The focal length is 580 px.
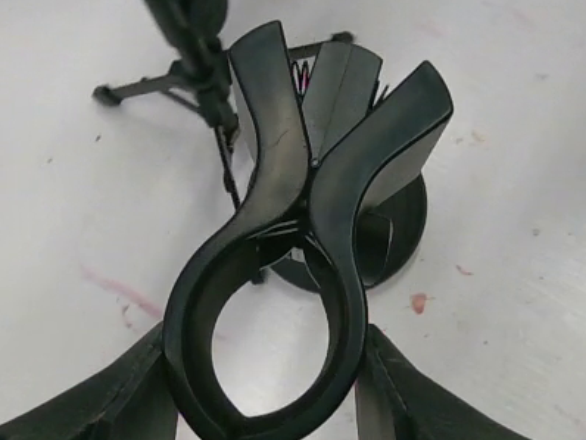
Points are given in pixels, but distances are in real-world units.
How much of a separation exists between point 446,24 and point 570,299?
0.666 ft

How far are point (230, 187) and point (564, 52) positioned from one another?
241 millimetres

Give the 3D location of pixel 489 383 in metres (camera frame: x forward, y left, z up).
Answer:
(0.340, -0.119, -0.099)

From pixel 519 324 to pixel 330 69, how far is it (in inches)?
10.23

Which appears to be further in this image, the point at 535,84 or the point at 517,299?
the point at 535,84

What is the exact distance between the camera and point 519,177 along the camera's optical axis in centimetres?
37.3

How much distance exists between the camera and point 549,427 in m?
0.329

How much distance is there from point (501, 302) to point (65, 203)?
29.8 cm

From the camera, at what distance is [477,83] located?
1.292ft

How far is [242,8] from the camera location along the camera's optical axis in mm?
430

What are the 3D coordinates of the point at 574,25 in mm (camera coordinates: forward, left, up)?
(397, -191, 131)

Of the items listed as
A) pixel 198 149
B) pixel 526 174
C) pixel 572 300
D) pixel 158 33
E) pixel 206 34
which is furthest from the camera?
pixel 158 33

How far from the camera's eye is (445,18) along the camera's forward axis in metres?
0.409

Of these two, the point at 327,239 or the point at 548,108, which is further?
the point at 548,108

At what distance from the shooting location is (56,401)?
9.2 cm

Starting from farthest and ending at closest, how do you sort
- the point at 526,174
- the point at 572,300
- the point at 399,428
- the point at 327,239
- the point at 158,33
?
the point at 158,33, the point at 526,174, the point at 572,300, the point at 327,239, the point at 399,428

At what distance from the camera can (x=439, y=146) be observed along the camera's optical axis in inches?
15.12

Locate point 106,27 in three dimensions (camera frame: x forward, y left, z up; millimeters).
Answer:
(438, 138, 142)

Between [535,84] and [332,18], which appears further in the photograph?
[332,18]

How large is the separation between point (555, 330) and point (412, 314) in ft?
0.283

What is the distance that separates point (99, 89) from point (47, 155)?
0.060 m

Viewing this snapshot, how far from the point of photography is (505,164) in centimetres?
37.6

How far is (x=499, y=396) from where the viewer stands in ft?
1.106
